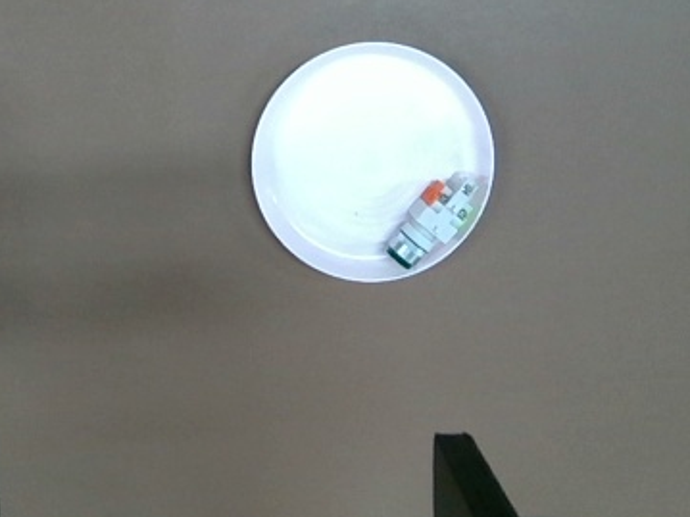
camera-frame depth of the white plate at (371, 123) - 22.7 inches
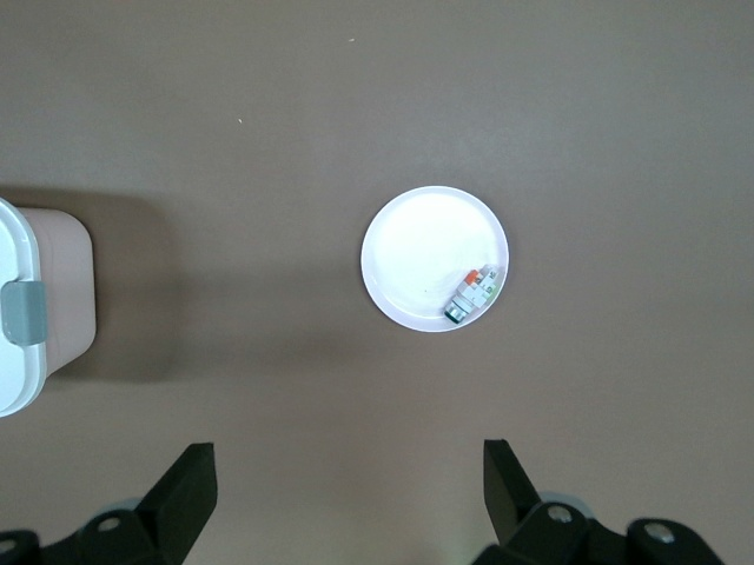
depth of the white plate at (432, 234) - 22.9 inches
